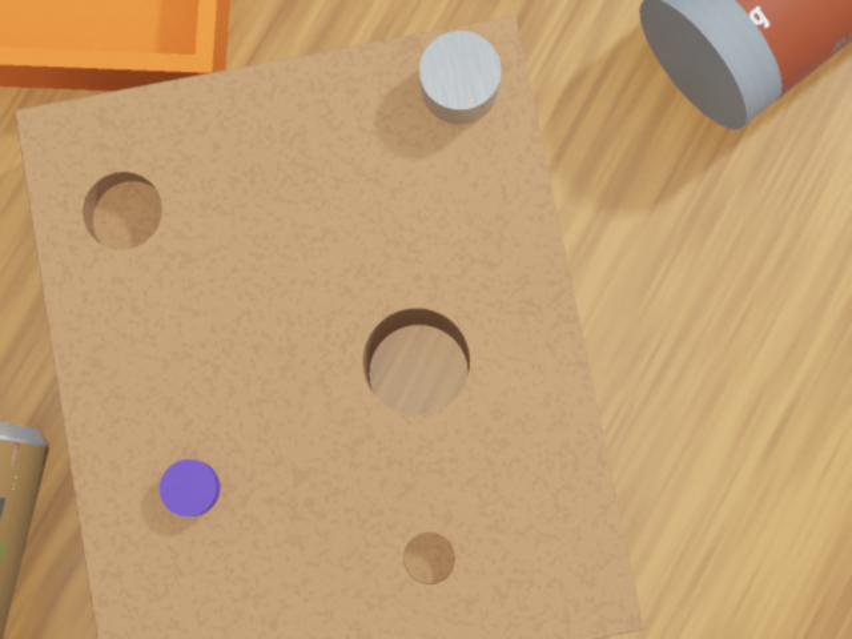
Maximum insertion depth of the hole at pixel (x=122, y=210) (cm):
1.3
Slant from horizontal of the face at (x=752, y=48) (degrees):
25
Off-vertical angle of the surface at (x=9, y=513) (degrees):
21
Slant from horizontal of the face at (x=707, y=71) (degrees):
90
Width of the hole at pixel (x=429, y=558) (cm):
1.6
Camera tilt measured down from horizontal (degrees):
82
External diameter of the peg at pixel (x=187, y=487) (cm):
1.8
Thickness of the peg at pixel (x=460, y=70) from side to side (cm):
2.5
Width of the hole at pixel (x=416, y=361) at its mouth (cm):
3.4
